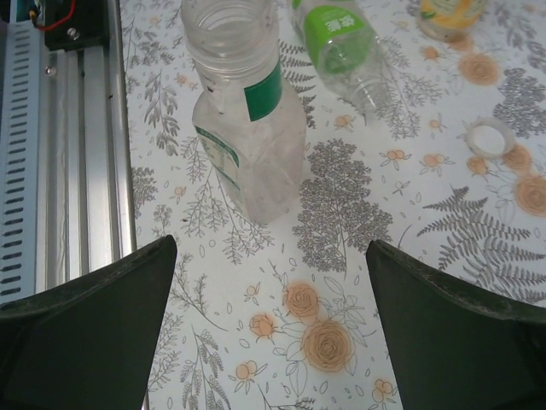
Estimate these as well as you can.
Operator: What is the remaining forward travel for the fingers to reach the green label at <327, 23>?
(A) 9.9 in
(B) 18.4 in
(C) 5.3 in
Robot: A
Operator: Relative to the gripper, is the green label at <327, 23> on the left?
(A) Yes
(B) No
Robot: B
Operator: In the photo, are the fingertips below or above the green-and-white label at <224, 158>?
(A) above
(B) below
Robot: B
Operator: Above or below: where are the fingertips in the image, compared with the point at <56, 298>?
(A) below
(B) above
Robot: B
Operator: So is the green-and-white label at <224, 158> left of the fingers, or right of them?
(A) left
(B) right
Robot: A
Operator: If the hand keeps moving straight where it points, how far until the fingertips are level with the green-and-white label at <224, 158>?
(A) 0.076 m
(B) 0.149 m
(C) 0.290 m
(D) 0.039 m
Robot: A
